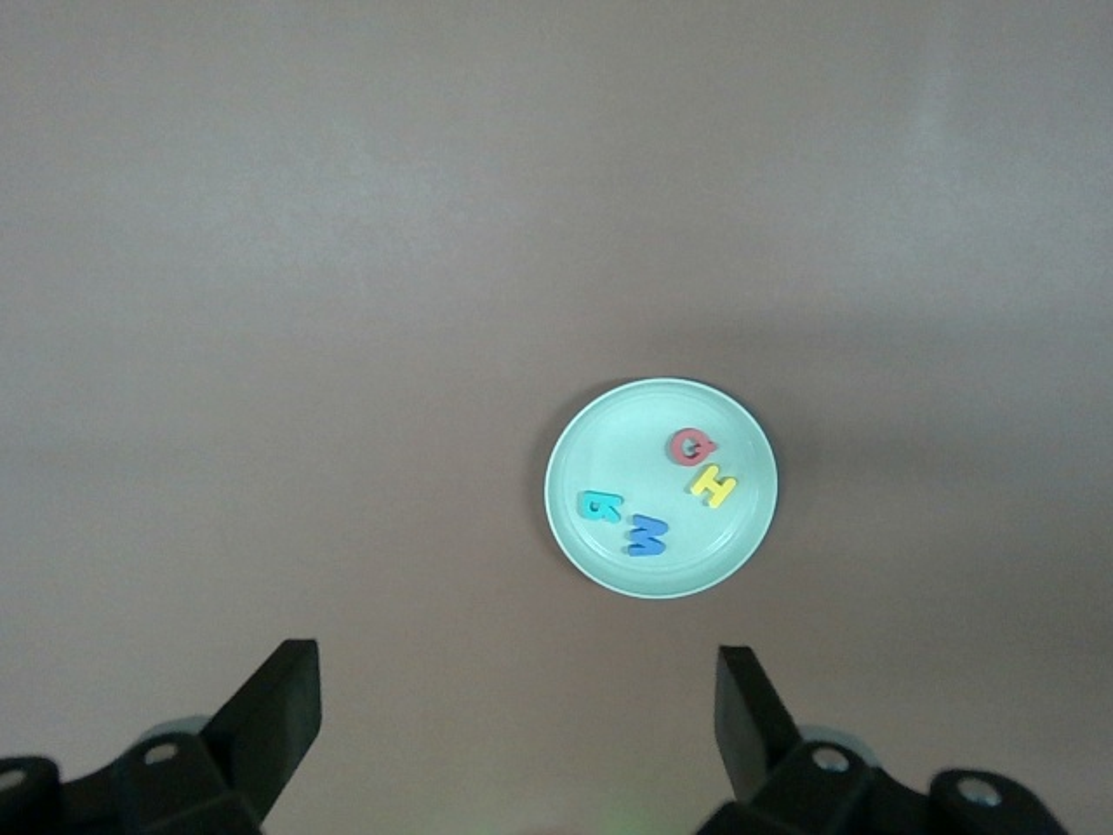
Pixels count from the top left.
From the image, the width of the mint green plate at (619, 465) is estimated at 20 cm.
From the viewpoint of this photo, the mint green plate at (619, 465) is 60 cm away.
